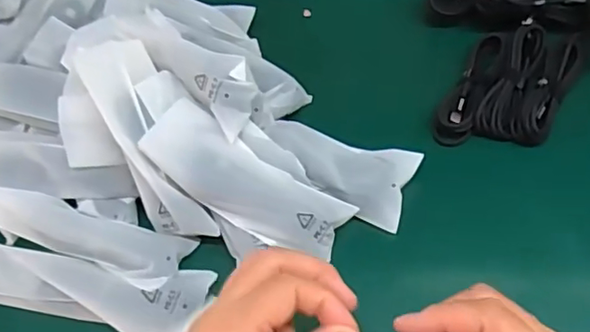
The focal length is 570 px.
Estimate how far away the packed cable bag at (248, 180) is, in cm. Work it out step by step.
Endpoints: (151, 127), (332, 244)
True size ≈ 15.4 cm
Size in pixels = √((332 − 151)² + (244 − 127)²) = 216 px
Distance from the camera = focal length × true size / size in pixels = 570 × 15.4 / 216 = 40.6 cm
